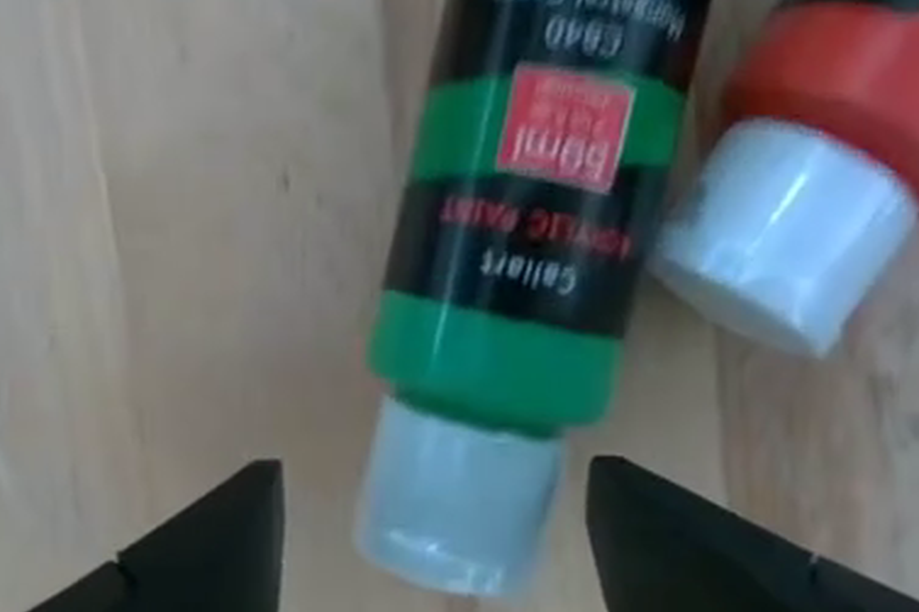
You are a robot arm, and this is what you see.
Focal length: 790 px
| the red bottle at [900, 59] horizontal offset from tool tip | 5.3 cm to the right |
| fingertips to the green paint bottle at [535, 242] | 1.1 cm to the right, 3.5 cm up, 0.4 cm back |
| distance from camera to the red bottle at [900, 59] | 9.0 cm |
